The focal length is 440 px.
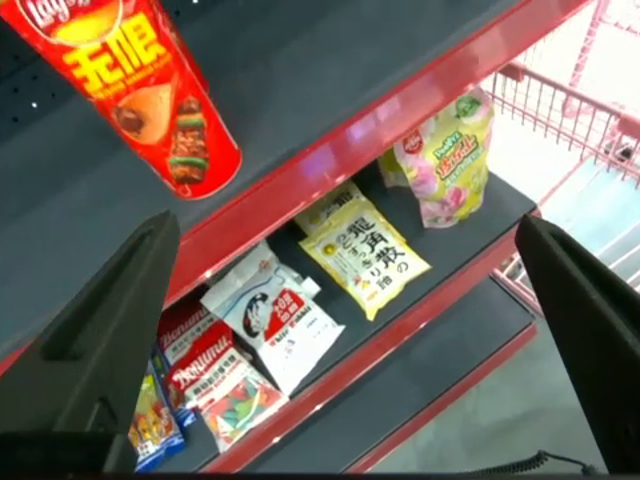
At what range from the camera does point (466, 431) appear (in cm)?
103.7

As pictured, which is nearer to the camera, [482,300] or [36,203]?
[36,203]

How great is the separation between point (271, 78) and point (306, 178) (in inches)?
4.66

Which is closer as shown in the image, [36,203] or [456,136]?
[36,203]

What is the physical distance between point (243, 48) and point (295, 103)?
0.411 feet

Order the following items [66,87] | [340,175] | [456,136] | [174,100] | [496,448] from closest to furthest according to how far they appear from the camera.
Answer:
[174,100], [340,175], [66,87], [456,136], [496,448]

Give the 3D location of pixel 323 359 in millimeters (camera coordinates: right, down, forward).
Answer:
(5, 187, 684)

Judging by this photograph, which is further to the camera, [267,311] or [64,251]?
[267,311]

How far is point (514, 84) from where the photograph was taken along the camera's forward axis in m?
0.696

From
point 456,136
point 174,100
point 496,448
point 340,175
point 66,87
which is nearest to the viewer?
point 174,100

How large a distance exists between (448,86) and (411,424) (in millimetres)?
830

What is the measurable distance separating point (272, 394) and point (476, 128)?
504mm

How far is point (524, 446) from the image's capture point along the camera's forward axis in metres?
0.993

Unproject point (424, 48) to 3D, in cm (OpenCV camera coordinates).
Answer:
(8.5, -15.5, 36.2)

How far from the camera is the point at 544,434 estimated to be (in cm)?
99.6

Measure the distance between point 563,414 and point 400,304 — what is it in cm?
60.8

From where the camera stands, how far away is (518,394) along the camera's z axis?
105.1cm

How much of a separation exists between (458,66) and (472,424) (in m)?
0.926

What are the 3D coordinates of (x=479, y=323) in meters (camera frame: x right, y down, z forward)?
(0.377, 0.199, 1.040)

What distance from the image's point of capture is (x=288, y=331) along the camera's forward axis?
69.2 cm

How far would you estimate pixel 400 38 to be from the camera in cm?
38.2

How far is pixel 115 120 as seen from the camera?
286 mm

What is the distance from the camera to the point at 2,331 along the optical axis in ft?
1.118
